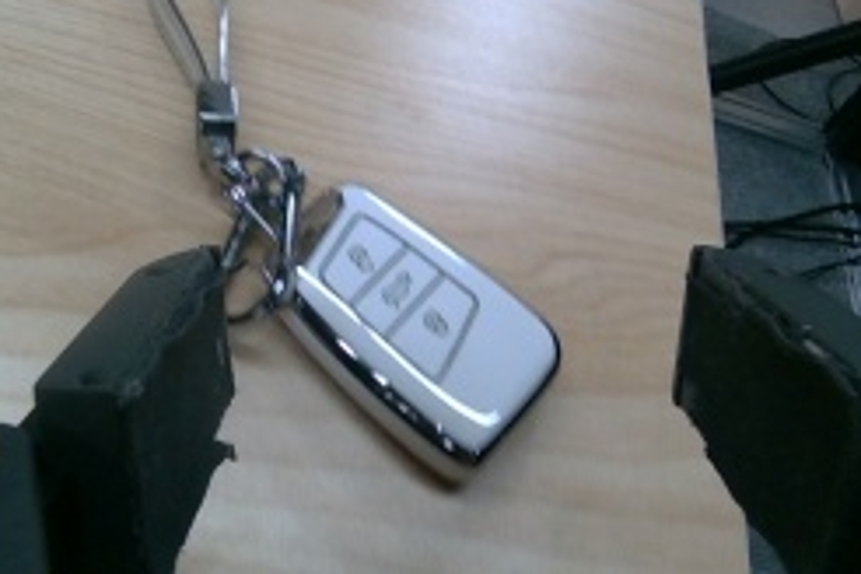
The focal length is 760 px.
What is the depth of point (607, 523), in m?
0.16
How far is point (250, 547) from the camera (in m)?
0.14
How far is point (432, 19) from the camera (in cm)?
24.3
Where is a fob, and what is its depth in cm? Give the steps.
Location: (439, 351)
Opposite edges: (299, 232), (517, 419)
Size in the image = sqrt((517 - 299)**2 + (419 - 232)**2) = 287 px
Physical size ~ 6.1 cm
Depth = focal length * physical size / size in the image = 760 * 6.1 / 287 = 16.2 cm
